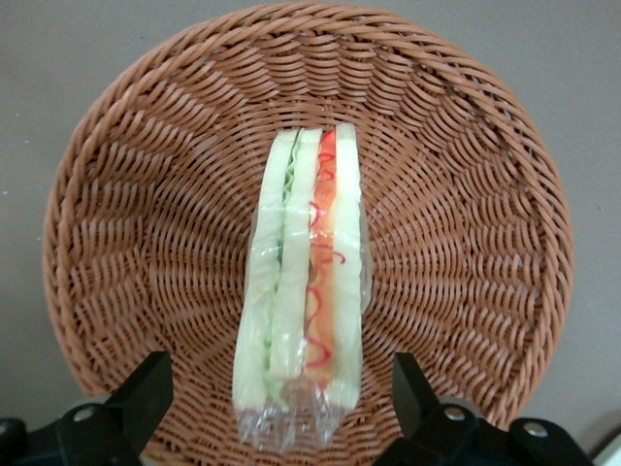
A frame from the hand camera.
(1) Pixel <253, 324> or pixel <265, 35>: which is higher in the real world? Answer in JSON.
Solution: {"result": "pixel <253, 324>"}
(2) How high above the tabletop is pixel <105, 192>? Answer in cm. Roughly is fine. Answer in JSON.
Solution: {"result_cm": 4}
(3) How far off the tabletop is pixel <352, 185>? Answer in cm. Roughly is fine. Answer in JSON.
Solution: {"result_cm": 7}
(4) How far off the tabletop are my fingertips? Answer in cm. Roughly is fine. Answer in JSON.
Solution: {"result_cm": 11}
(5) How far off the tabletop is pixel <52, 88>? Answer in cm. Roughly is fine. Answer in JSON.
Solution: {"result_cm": 0}
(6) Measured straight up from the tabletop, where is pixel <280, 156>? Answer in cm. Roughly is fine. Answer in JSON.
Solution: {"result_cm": 5}
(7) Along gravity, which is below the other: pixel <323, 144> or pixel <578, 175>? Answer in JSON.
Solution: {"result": "pixel <578, 175>"}
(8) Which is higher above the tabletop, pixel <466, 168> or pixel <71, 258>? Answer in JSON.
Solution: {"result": "pixel <71, 258>"}
